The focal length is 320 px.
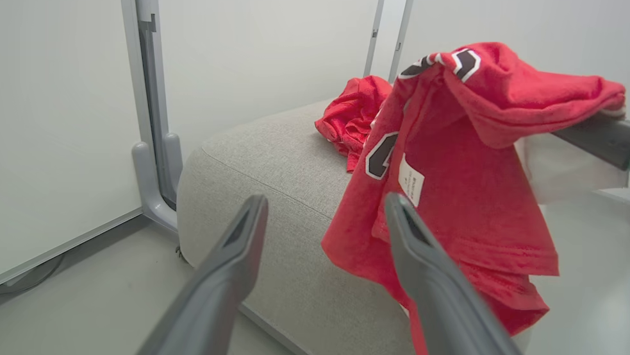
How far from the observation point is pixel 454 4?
119.0 cm

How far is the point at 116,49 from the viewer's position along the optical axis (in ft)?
2.00

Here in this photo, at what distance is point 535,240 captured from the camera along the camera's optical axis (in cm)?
20.0

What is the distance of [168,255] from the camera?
0.76 metres

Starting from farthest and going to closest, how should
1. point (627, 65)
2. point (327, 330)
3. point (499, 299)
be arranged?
point (627, 65) > point (327, 330) > point (499, 299)

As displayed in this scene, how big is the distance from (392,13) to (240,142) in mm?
1189

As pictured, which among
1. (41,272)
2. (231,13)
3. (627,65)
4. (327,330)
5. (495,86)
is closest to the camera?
(495,86)

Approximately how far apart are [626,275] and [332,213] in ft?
3.47

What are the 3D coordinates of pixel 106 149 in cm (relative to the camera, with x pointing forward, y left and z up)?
(66.2, 43.0, 5.7)

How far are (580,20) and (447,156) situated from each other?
4.024 feet

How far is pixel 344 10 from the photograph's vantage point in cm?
118.5

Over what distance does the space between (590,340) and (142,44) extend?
3.840 feet

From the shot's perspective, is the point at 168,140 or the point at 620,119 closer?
the point at 620,119

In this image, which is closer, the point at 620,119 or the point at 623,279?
the point at 620,119

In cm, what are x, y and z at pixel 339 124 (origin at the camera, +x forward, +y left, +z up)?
(46.1, -3.8, 7.9)

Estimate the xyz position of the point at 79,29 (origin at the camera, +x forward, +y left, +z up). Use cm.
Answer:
(54.6, 40.5, 25.5)

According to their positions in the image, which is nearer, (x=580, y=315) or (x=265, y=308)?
(x=265, y=308)

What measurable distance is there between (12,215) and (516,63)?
76.7 centimetres

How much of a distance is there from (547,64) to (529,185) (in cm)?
119.2

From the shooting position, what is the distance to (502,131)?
0.15m

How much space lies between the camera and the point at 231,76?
869mm

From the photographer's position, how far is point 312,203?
408 millimetres

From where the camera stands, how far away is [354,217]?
0.27m
